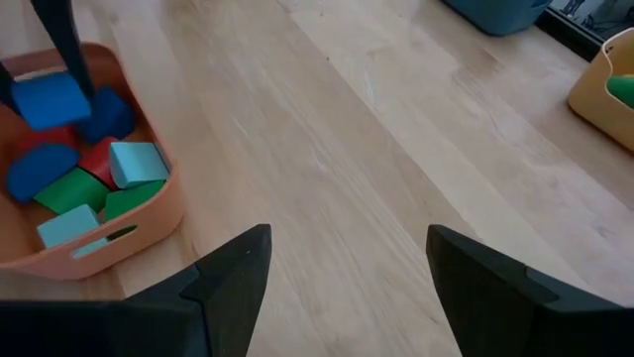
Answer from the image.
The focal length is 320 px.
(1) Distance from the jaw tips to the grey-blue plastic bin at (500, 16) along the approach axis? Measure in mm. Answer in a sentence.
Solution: The forward distance from the fingertips along the approach axis to the grey-blue plastic bin at (500, 16) is 322 mm.
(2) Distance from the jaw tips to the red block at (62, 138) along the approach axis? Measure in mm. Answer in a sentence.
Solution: The forward distance from the fingertips along the approach axis to the red block at (62, 138) is 121 mm.
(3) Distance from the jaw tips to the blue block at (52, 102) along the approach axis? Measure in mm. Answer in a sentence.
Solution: The forward distance from the fingertips along the approach axis to the blue block at (52, 102) is 89 mm.
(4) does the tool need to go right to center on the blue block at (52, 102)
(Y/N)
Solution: N.
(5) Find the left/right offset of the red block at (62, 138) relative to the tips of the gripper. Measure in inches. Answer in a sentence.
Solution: I need to move sideways to line up with the red block at (62, 138), and the move is 7.5 in to the left.
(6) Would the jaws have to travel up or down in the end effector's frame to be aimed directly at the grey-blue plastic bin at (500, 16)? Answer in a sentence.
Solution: For pointing at the grey-blue plastic bin at (500, 16), the required vertical shift in the gripper frame is up.
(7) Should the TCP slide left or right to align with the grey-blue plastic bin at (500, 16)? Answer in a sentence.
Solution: With respect to the fingers, the grey-blue plastic bin at (500, 16) is located on the right.
